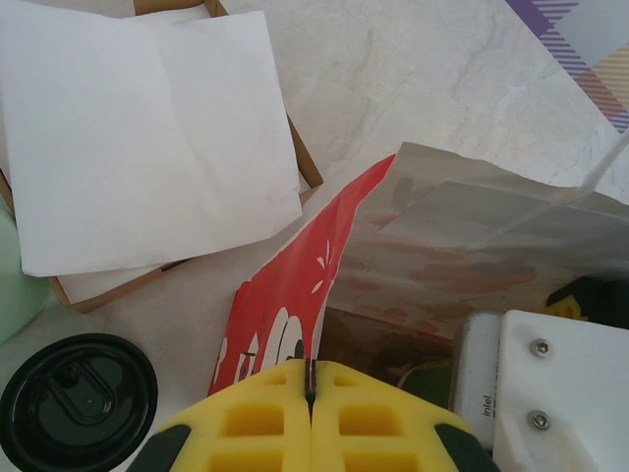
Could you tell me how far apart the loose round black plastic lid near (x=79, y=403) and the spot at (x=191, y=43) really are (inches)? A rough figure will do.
It comes to 11 inches.
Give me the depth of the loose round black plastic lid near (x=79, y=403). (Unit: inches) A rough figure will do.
Approximately 10 inches.
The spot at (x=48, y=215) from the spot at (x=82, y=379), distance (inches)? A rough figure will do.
That's roughly 4 inches.
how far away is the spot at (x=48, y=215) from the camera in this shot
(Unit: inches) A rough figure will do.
It's roughly 10 inches from the lens.
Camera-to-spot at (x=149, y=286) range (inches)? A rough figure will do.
About 12 inches from the camera.
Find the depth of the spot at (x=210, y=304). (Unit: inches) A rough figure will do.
13 inches from the camera.
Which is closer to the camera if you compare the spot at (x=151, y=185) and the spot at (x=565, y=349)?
The spot at (x=565, y=349) is closer to the camera.
